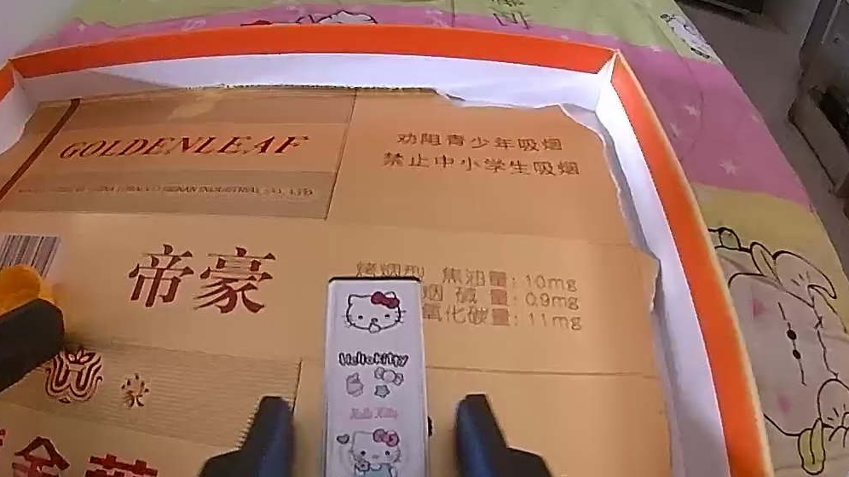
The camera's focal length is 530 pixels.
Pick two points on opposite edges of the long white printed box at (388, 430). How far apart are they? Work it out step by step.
Actual size ≈ 2.4 cm
Edges: (325, 430), (427, 430)
Size in pixels = 427 − 325 = 102 px
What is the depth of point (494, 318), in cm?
14.8
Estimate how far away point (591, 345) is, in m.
0.14
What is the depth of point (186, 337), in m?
0.14
